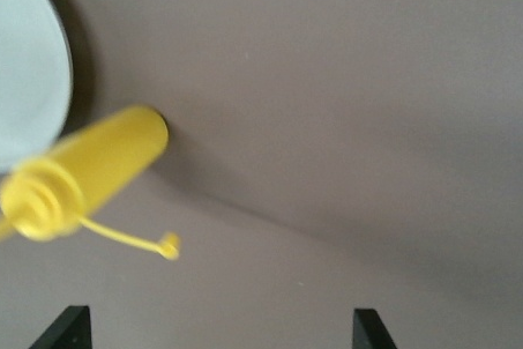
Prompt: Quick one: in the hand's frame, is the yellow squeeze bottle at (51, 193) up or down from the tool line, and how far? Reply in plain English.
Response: The up/down move of the end effector in its own frame that lines it up with the yellow squeeze bottle at (51, 193) is 2.9 cm up.

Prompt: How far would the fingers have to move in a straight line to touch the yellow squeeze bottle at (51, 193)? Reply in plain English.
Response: Straight-line range from the fingertips to the yellow squeeze bottle at (51, 193): 13.8 cm.

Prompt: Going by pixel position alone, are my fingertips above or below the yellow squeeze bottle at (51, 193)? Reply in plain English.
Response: The fingertips appear below the yellow squeeze bottle at (51, 193) in the 2D image.

